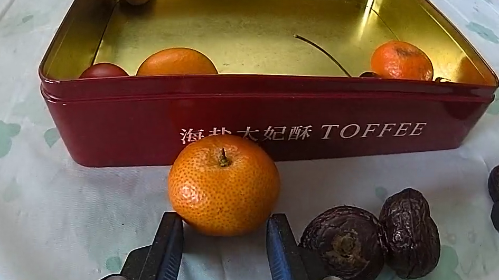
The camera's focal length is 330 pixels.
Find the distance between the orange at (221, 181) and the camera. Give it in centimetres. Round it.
approximately 11 centimetres

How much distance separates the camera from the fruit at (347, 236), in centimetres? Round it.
approximately 11 centimetres

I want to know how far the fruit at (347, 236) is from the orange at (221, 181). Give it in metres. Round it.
approximately 0.05 metres

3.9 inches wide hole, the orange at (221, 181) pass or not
yep

